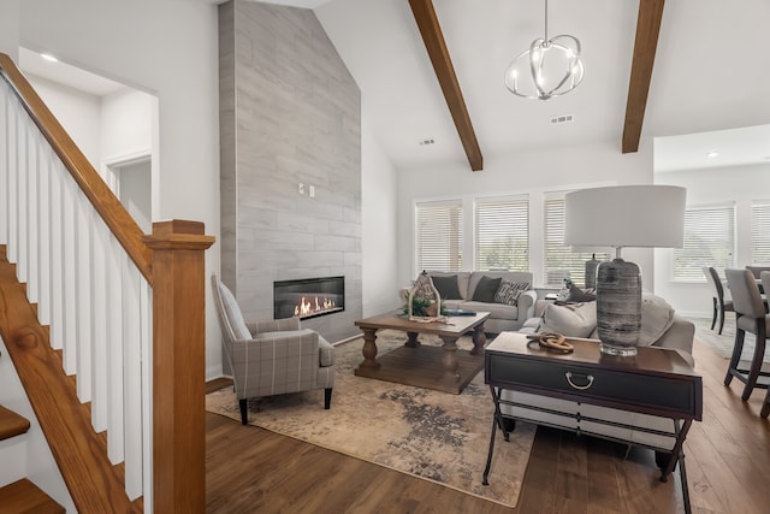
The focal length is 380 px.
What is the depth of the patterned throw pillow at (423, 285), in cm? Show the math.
Endpoints: (424, 271), (424, 298)
True span ≈ 28.7 cm
Span in the image = 298 - 271 = 27 px
Depth = focal length · true span / span in the image = 380 · 28.7 / 27 = 403.9 cm
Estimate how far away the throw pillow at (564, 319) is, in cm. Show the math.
Endpoints: (540, 322), (596, 322)
True span ≈ 36.9 cm
Span in the image = 596 - 540 = 56 px
Depth = focal length · true span / span in the image = 380 · 36.9 / 56 = 250.4 cm
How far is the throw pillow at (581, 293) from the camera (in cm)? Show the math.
Endpoints: (568, 293), (596, 296)
True span ≈ 26.7 cm
Span in the image = √((596 - 568)² + (296 - 293)²) = 28 px
Depth = focal length · true span / span in the image = 380 · 26.7 / 28 = 362.4 cm
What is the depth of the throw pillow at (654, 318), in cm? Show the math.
Endpoints: (653, 293), (649, 346)
True span ≈ 31.1 cm
Span in the image = √((653 - 649)² + (346 - 293)²) = 53 px
Depth = focal length · true span / span in the image = 380 · 31.1 / 53 = 223.0 cm
